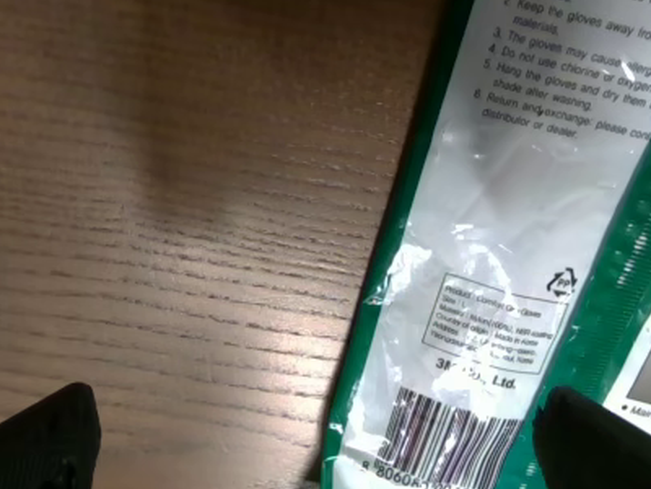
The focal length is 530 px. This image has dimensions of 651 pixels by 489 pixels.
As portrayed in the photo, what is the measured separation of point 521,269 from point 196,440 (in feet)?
0.359

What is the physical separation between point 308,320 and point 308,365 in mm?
15

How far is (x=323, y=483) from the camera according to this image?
16.1 cm

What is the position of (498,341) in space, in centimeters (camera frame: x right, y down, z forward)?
(4.6, 2.6, 14.2)

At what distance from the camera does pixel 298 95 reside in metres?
0.127

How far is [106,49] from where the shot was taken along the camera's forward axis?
12.2 cm

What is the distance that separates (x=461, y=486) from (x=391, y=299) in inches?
2.49

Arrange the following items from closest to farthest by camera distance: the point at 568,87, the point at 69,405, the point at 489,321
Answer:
1. the point at 69,405
2. the point at 568,87
3. the point at 489,321

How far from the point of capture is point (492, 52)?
11.8 centimetres

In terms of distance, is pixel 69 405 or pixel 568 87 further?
pixel 568 87

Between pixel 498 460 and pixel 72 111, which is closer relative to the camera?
pixel 72 111

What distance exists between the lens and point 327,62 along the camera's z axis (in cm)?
12.5

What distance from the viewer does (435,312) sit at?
0.464 feet

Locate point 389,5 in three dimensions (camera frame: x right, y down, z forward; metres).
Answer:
(0.015, -0.055, 0.120)

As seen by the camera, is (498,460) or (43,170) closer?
(43,170)

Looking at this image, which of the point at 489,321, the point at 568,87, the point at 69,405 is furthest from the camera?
the point at 489,321

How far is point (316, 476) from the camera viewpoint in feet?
0.560

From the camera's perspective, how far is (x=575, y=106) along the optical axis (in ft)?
0.396

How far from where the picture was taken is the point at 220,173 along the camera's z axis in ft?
0.439

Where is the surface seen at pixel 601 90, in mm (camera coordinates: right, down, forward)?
(62, -35, 119)

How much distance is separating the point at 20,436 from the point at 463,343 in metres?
0.106

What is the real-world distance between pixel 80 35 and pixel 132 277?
63 mm

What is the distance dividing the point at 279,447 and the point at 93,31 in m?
0.128
